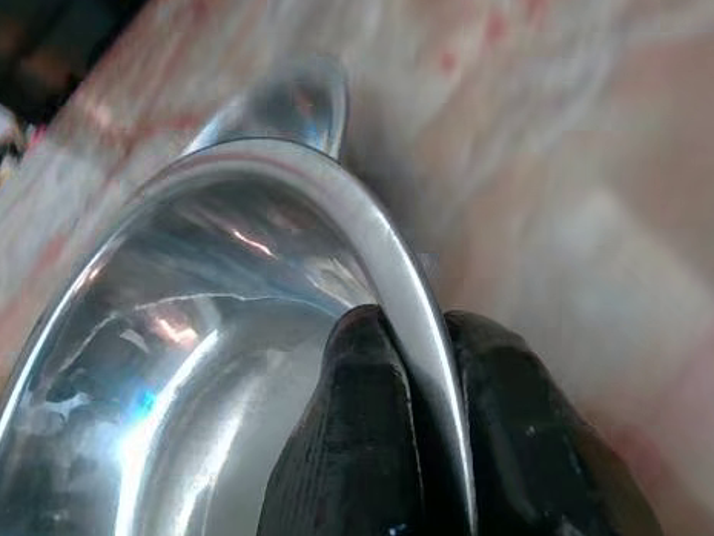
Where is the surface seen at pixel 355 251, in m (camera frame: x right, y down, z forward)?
(0.000, -0.002, 0.095)

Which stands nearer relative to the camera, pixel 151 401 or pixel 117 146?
pixel 151 401

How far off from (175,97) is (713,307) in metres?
0.465

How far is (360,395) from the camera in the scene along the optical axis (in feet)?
0.220

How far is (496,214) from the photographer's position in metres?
0.187

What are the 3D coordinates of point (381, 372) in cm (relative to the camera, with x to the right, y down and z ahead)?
(0.3, 1.2, 7.0)

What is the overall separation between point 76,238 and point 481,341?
0.486 meters

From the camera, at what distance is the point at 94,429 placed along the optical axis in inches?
6.94

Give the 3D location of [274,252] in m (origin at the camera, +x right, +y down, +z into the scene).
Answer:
(-0.019, -0.003, 0.143)

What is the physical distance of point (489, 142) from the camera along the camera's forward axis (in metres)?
0.208

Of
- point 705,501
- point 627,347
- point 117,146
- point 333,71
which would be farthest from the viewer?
point 117,146

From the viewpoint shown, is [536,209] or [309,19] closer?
[536,209]

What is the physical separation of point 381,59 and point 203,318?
0.173 meters

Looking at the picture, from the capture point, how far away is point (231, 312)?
16.5 centimetres

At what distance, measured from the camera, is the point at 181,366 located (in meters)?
0.175

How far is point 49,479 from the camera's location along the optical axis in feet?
0.567

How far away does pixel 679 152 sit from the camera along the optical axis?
0.157 m

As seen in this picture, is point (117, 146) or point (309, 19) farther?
point (117, 146)

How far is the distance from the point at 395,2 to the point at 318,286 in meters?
0.222

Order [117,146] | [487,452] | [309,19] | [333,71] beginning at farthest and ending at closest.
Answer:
[117,146] > [309,19] > [333,71] > [487,452]

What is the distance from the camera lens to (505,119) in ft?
0.686

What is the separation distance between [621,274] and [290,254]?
3.12 inches
